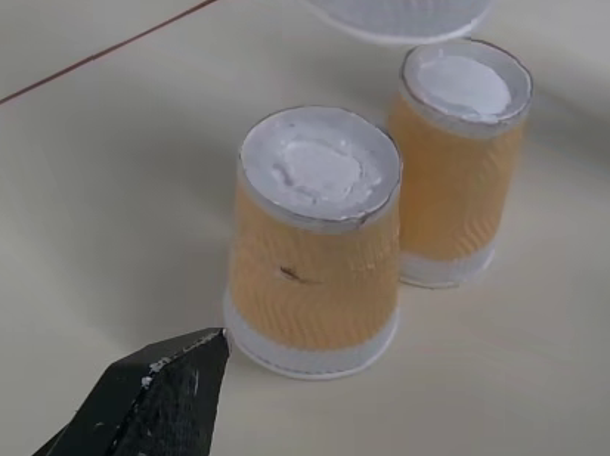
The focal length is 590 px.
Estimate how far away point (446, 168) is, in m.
0.23
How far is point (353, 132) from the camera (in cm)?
19.8
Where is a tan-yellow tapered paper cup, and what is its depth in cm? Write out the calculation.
Pixel: (312, 315)
Edge pixels: (310, 378), (315, 107)
Apparent size = √((315 − 310)² + (378 − 107)²) = 271 px
Physical size ≈ 10.6 cm
Distance from the camera = focal length × physical size / apparent size = 590 × 10.6 / 271 = 23.1 cm
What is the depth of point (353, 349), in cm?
23.2
